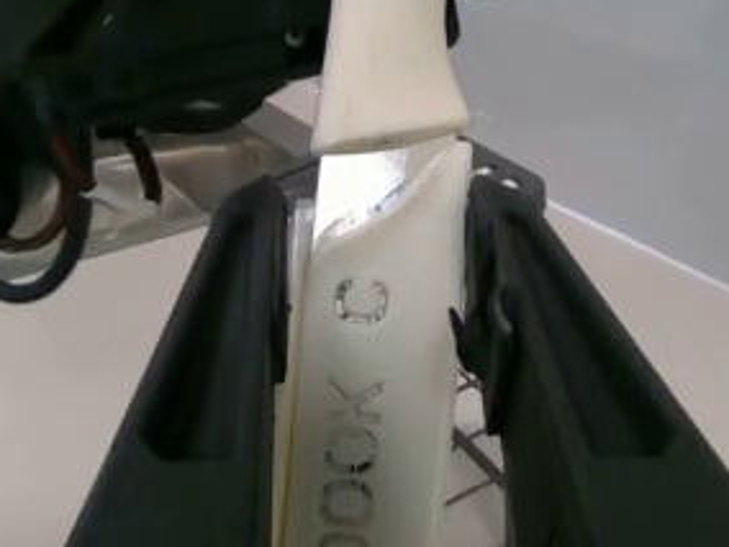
From where the picture was taken, the surface at 381,442 is about 0.111 metres away.
The nearer to the camera, of the surface at 401,522 and the surface at 530,52, is the surface at 401,522.
Of the surface at 121,347 and the surface at 550,37, the more remote from the camera is the surface at 550,37.
In camera coordinates, the surface at 696,139 has a depth of 0.685 metres.
The camera is separated from the surface at 594,214 by 0.820 metres.
